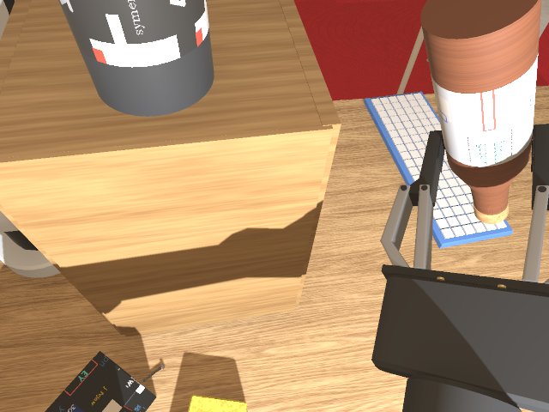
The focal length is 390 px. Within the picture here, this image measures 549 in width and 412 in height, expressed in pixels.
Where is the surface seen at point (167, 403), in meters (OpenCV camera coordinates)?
(-0.135, 0.249, 0.491)

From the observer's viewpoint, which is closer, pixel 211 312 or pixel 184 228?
pixel 184 228

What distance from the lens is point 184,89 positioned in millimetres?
265

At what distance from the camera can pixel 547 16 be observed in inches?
60.77

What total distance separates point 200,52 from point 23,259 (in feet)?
1.533

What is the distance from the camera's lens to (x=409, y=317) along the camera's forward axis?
24.5 centimetres

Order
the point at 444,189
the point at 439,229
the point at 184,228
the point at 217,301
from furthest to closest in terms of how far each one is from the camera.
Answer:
1. the point at 444,189
2. the point at 439,229
3. the point at 217,301
4. the point at 184,228

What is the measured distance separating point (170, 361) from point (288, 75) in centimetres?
40.7

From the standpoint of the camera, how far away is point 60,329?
0.539m

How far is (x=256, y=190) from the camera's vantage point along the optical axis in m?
0.313

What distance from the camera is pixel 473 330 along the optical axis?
226mm

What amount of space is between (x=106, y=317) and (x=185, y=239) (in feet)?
0.672

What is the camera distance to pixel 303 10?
2370 mm

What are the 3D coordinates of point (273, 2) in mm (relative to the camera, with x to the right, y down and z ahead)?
(-1, -190, 364)

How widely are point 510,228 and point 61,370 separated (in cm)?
70.4

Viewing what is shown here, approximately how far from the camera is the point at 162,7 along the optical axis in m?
0.216

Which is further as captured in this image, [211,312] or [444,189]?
[444,189]

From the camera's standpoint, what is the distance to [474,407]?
0.194 meters

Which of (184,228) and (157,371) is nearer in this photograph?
(184,228)

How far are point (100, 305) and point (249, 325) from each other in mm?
203

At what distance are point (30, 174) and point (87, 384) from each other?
0.915 feet

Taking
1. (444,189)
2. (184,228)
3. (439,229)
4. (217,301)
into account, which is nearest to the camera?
(184,228)

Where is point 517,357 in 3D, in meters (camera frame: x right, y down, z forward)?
(0.131, 0.081, 0.210)
